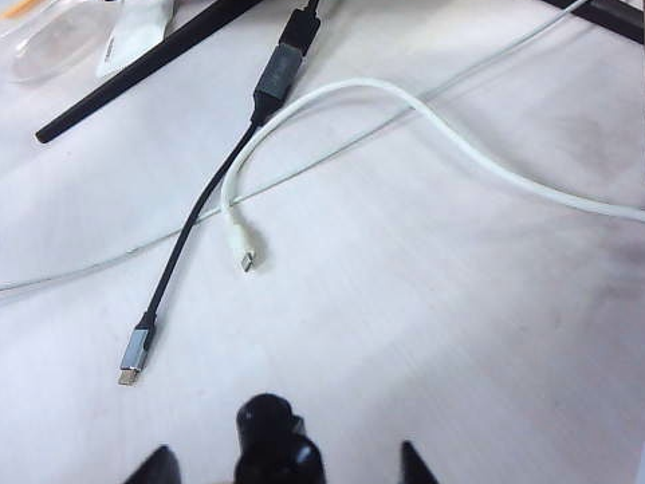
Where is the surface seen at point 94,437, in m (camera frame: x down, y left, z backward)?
(0.091, 0.106, -0.295)

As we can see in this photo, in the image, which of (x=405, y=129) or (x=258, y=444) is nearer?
(x=258, y=444)

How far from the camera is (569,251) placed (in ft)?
0.812

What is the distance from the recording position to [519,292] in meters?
0.247

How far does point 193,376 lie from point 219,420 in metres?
0.029

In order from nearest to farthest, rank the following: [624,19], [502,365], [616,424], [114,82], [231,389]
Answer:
[616,424] < [502,365] < [231,389] < [624,19] < [114,82]

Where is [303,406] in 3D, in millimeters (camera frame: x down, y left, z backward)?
(69, 8, -258)

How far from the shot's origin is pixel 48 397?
32.2 centimetres

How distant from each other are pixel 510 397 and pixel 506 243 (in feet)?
0.226

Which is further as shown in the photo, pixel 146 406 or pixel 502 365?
pixel 146 406

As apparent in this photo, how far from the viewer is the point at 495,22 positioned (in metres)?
0.352

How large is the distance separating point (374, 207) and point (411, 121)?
0.196 feet

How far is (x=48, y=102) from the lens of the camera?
52.4cm

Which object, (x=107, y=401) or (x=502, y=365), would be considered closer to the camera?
(x=502, y=365)

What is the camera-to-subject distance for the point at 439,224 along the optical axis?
0.932ft

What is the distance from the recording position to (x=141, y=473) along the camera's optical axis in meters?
0.086

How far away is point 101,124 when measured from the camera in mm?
466

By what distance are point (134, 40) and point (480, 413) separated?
0.425 m

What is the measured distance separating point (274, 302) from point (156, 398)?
0.230ft

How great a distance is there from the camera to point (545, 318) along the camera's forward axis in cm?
23.6

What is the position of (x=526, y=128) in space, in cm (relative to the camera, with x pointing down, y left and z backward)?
(-5.6, -10.1, -29.5)

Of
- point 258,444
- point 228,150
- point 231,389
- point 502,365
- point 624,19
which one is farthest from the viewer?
point 228,150

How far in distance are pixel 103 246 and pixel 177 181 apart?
0.058 metres
